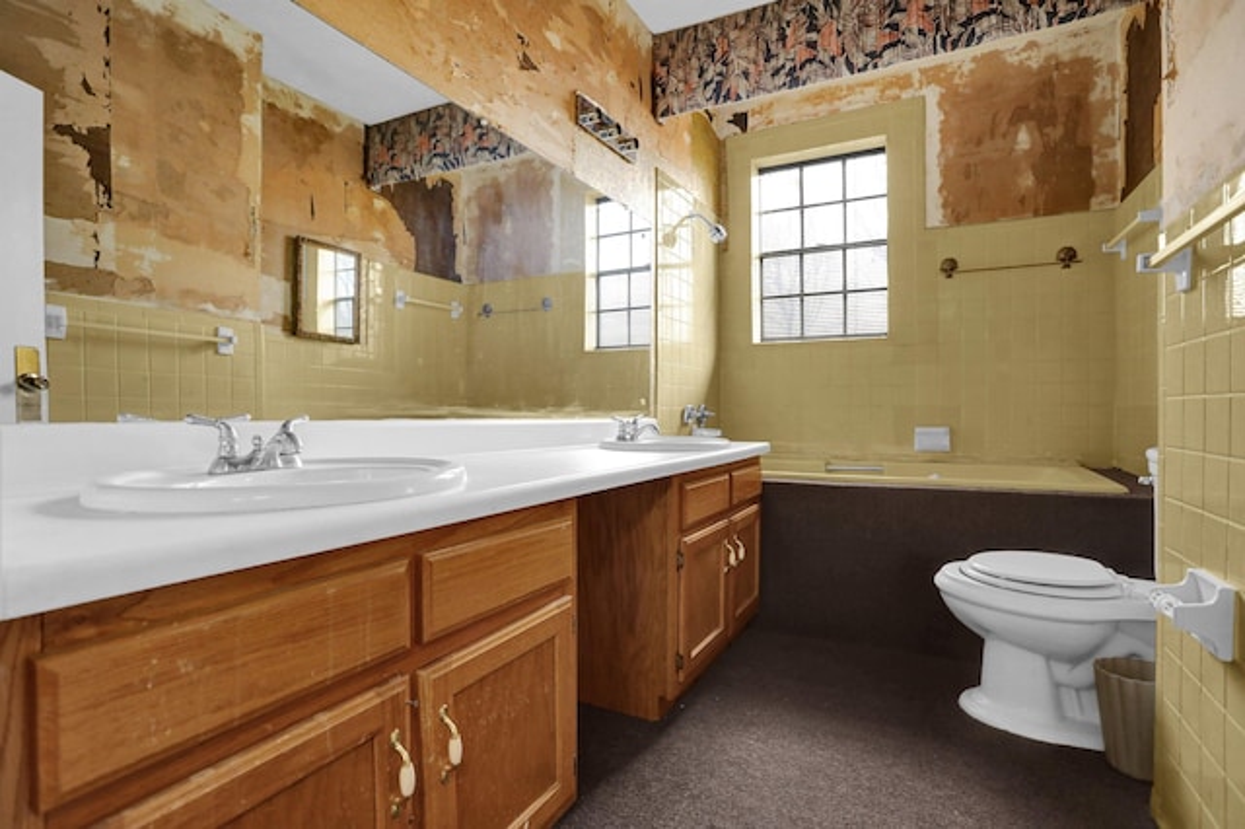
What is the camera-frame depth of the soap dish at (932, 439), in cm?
322.9
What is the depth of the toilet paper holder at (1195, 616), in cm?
108.7
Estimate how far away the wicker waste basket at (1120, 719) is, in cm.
155.7
